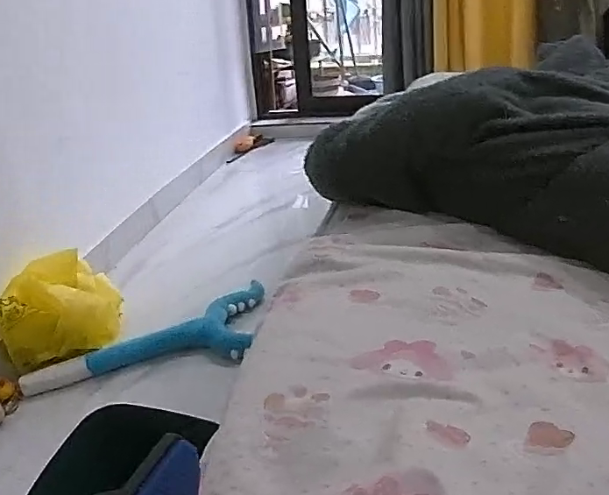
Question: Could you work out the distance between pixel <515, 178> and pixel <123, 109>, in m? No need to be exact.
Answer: 1.4 m

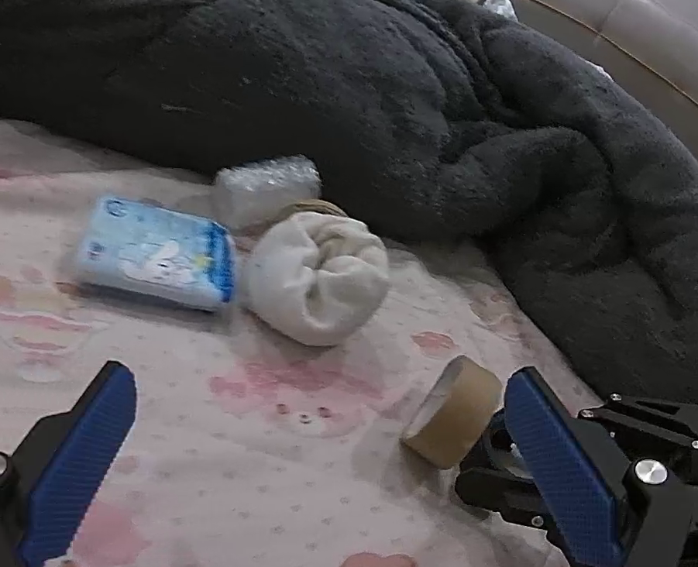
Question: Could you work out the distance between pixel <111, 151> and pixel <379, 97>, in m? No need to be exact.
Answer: 0.2 m

